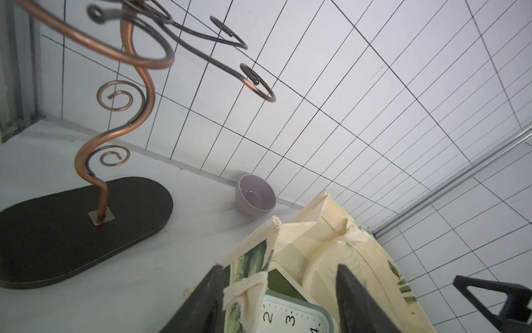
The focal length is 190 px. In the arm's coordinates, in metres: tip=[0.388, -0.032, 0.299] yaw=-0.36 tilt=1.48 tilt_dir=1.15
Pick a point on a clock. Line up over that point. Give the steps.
Clock: at (291, 315)
Spot straight below the gripper: below the picture
Offset right in the picture: about 0.112 m
Offset up in the picture: about 0.045 m
Picture right, in the arm's axes = (cos(yaw), sin(yaw)) = (cos(-0.36), sin(-0.36)) = (0.936, -0.352)
Picture up, in the arm's axes = (-sin(yaw), cos(yaw)) = (0.352, 0.936)
Move = offset right * picture right + offset up * picture up = 0.112 * (0.936, -0.352) + 0.045 * (0.352, 0.936) = (0.121, 0.003) m
Target = tip + move = (0.388, -0.032) + (0.121, 0.003) = (0.509, -0.029) m
Distance to move = sqrt(0.121^2 + 0.003^2) = 0.121 m
Lined up before the move (within 0.02 m)? 0.121 >= 0.02, so no
